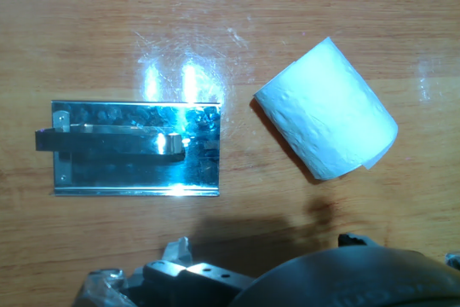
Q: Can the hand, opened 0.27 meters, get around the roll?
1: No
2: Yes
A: 2: Yes
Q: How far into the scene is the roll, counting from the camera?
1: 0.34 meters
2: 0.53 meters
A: 1: 0.34 meters
